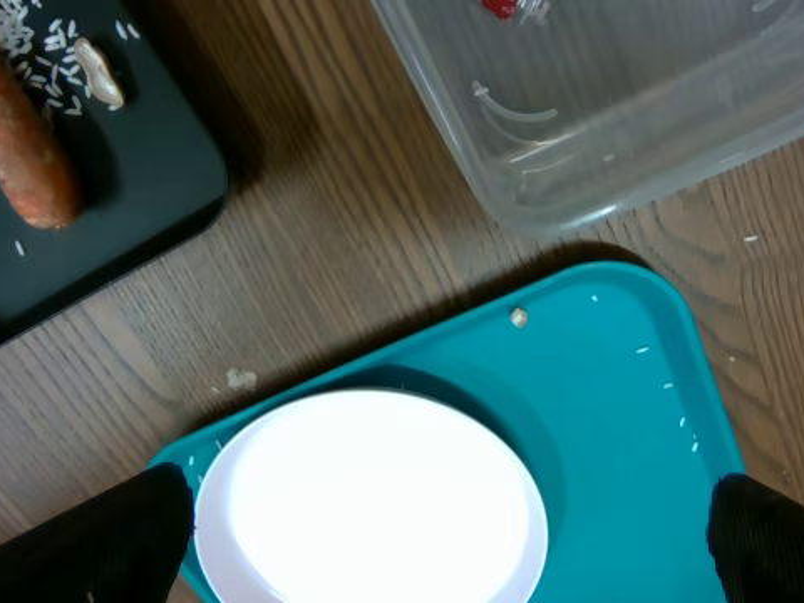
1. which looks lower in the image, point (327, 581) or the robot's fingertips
point (327, 581)
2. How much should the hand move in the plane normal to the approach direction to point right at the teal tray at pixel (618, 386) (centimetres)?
8.7 cm to the right / 9.2 cm down
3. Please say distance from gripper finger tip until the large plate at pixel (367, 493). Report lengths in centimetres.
21.7 cm
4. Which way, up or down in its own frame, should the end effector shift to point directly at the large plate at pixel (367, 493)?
down
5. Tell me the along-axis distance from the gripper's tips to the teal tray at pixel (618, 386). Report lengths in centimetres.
16.6 cm
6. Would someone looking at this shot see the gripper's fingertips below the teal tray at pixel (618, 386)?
yes
